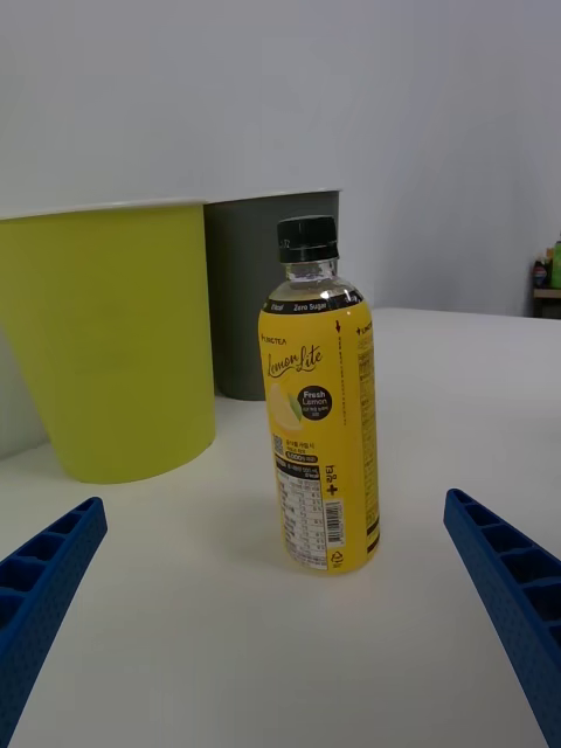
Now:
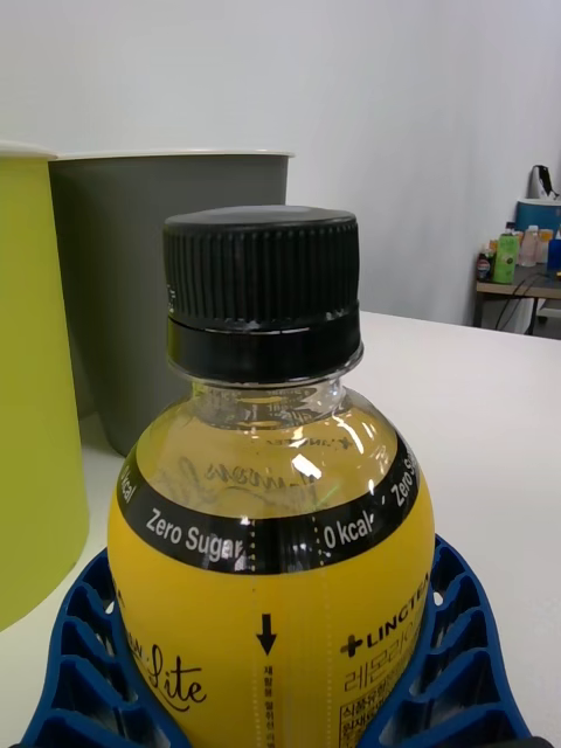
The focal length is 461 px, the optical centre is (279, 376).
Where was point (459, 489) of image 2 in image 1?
[465, 407]
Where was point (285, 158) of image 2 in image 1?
[337, 192]
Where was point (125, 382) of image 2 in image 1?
[237, 342]
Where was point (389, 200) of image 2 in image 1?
[436, 217]
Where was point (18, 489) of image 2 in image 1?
[190, 382]
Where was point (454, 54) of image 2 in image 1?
[492, 88]
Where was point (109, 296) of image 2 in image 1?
[229, 284]
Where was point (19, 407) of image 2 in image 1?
[193, 335]
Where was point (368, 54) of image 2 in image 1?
[409, 101]
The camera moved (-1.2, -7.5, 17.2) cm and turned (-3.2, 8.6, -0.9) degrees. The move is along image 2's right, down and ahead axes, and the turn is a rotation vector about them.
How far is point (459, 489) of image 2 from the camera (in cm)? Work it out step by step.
Match in image 1: (465, 407)
Lens distortion: small
Without the rotation = (465, 407) rotated by (3.2, -8.6, 0.9) degrees = (388, 383)
Shift in y = 383 - 489 = -106 px
Pixels from centre = 383 - 376 = 7 px
Depth = (focal length * move down - pixels from centre * move ahead) / shift = (461 * (-7.5) - 7 * 17.2) / (-106) = (-3457.5 - 120.4) / (-106) = -3577.9 / (-106) = 33.8 cm
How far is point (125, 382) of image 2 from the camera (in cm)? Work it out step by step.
Match in image 1: (237, 342)
Lens distortion: small
Without the rotation = (237, 342) rotated by (3.2, -8.6, 0.9) degrees = (166, 313)
Shift in y = 313 - 382 = -69 px
Pixels from centre = 313 - 376 = -63 px
Depth = (focal length * move down - pixels from centre * move ahead) / shift = (461 * (-7.5) - (-63) * 17.2) / (-69) = (-3457.5 - (-1083.6)) / (-69) = -2373.9 / (-69) = 34.4 cm
